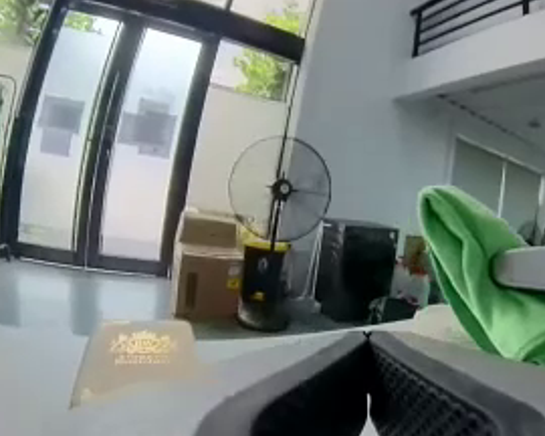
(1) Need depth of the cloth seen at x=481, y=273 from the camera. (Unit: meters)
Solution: 0.2 metres
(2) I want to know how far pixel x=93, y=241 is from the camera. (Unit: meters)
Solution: 2.9 metres
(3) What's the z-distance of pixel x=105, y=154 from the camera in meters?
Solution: 2.9 metres
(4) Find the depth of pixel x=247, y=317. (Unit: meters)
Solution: 2.5 metres
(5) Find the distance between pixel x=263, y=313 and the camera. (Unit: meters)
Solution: 2.6 metres
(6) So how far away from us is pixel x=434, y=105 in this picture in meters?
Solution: 3.5 metres
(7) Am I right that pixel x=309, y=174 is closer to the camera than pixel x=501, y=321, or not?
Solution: nope
